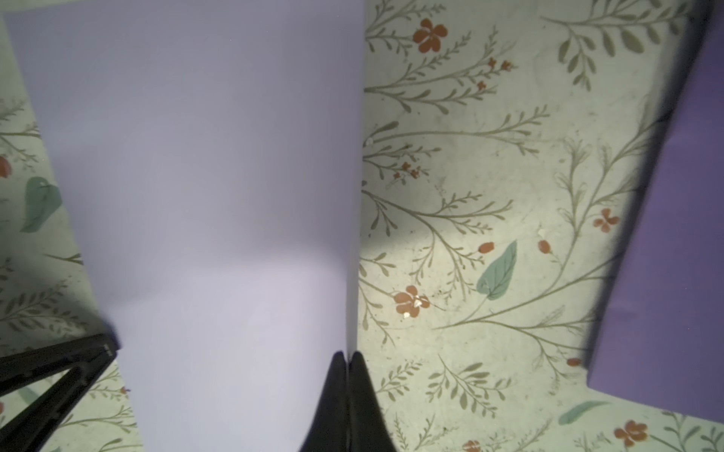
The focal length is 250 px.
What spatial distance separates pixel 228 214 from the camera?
0.132 m

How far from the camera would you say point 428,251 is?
0.461ft

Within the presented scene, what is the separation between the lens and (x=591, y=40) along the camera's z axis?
0.121 m

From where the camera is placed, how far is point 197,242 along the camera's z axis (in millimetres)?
135

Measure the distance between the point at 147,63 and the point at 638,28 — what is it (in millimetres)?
232

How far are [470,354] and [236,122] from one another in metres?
0.177

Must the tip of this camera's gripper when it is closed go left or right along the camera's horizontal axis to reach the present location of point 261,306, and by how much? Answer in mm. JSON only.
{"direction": "left", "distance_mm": 51}

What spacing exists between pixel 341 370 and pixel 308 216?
0.074 metres

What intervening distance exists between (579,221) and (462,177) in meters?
0.069

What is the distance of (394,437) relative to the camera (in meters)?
0.163

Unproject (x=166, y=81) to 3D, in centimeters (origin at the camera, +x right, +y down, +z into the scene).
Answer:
(-8.8, -6.2, 12.1)

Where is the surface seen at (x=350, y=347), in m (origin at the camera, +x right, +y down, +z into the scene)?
(-0.001, 0.069, 0.151)

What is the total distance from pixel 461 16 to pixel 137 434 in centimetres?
29.5

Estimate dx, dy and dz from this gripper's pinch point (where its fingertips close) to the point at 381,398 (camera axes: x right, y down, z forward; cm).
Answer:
(1.8, 5.2, 6.3)

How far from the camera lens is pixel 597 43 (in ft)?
0.396

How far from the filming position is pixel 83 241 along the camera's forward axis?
0.139m

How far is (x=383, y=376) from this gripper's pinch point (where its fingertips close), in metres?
0.073

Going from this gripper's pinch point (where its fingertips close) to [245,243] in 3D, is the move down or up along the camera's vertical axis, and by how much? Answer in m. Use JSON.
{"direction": "up", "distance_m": 0.040}

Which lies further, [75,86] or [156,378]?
[156,378]

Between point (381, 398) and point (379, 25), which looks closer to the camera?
point (379, 25)

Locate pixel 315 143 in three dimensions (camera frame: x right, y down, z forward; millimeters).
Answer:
(-18, -37, 129)

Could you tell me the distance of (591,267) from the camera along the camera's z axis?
0.141m

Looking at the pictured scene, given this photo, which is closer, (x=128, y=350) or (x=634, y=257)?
(x=634, y=257)

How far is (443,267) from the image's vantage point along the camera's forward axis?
0.466 ft

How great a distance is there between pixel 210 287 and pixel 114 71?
0.355 feet
